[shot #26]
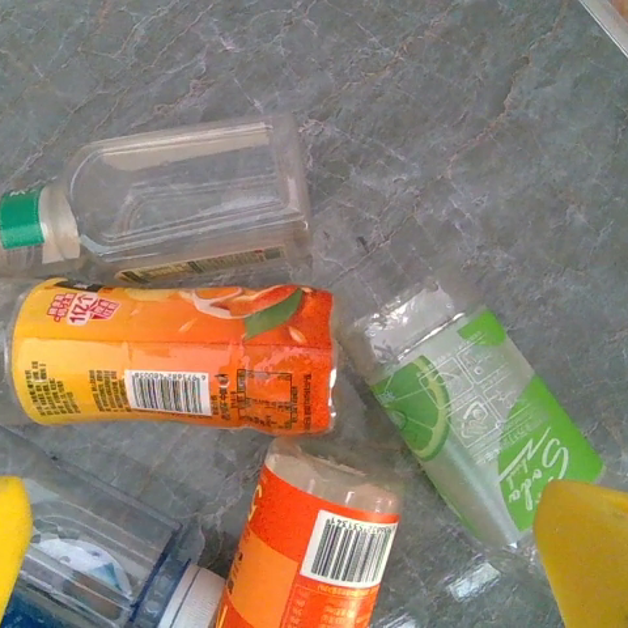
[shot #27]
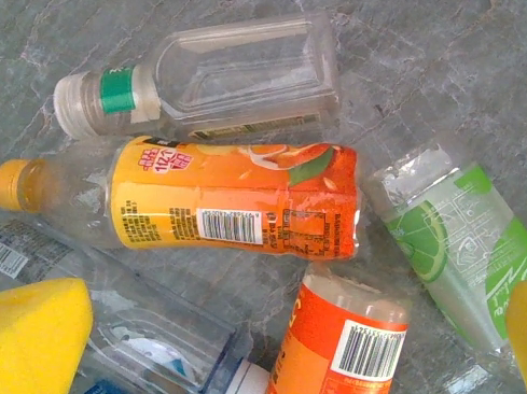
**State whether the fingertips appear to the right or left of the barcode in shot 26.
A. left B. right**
B. right

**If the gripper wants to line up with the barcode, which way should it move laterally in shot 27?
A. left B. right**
A. left

